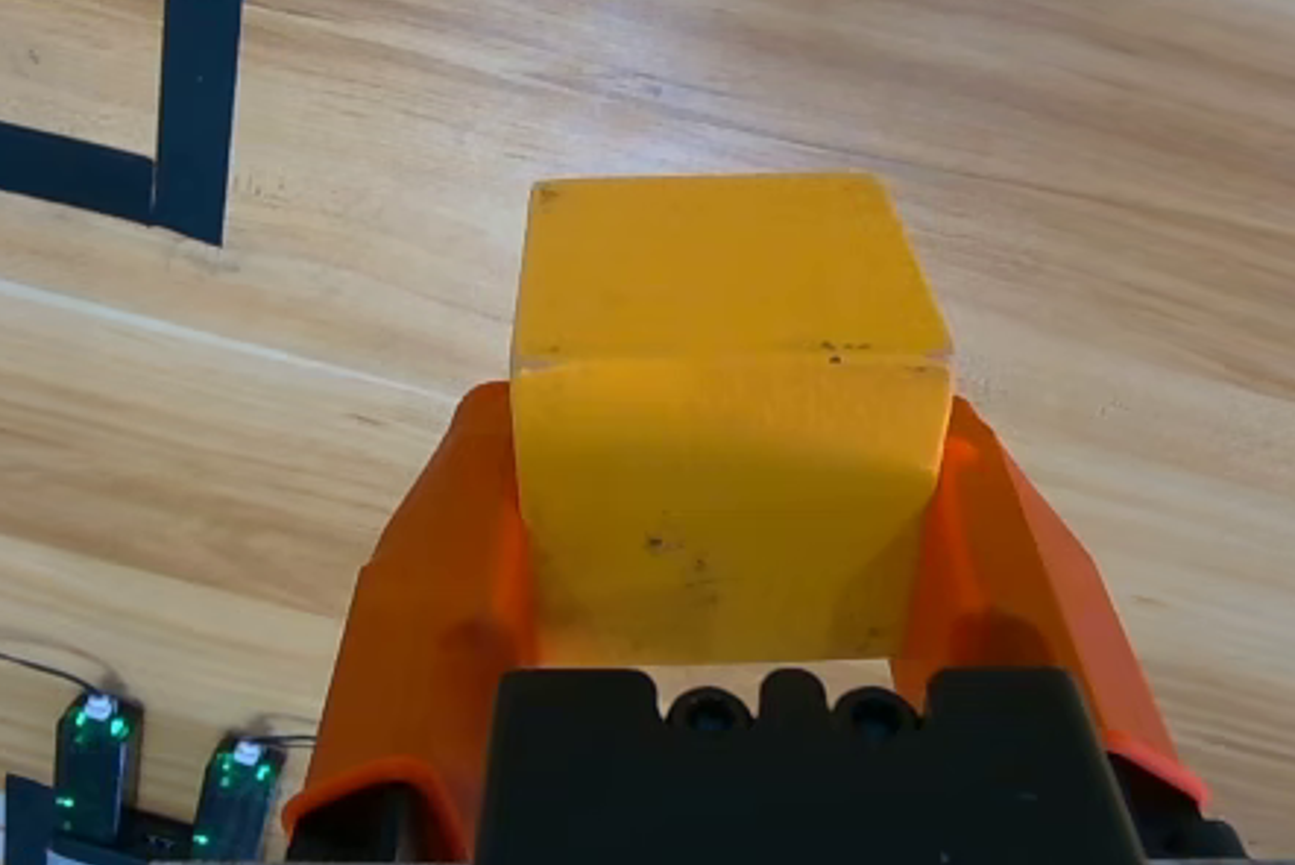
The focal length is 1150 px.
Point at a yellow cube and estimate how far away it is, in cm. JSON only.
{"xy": [731, 338], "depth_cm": 11.2}
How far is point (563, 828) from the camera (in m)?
0.071
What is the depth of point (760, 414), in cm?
11.4
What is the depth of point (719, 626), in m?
0.131
